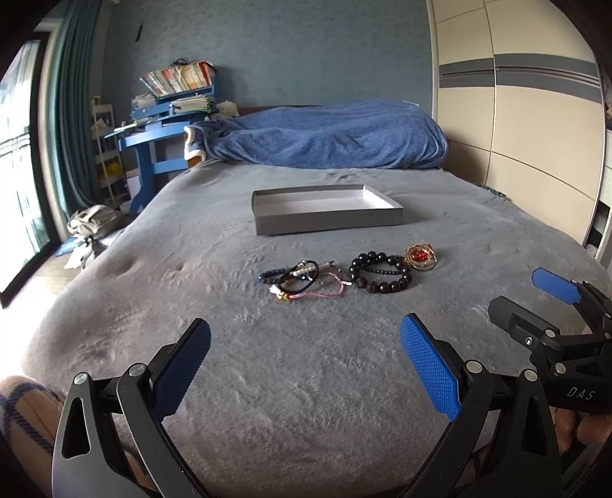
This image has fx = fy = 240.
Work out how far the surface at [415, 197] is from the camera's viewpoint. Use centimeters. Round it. 65
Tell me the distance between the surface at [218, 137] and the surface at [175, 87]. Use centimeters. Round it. 88
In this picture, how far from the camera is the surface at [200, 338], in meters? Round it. 0.10
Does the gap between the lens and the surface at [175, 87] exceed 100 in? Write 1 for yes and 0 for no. 0
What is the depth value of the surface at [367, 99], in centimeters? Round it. 166
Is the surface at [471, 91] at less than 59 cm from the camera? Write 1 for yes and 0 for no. 0
